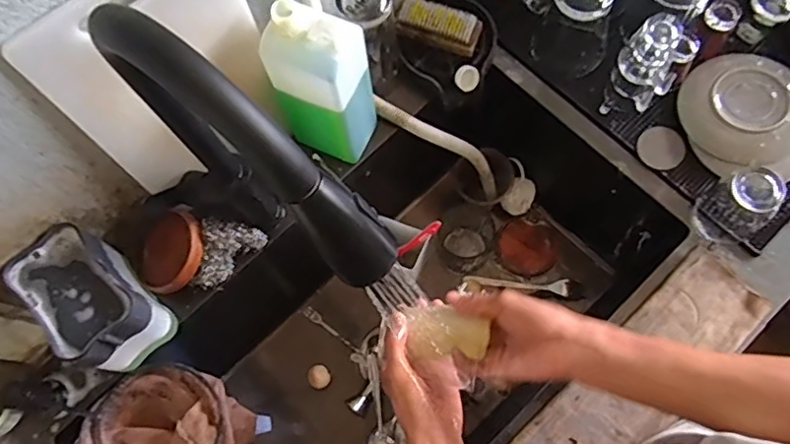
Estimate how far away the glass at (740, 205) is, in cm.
65.0
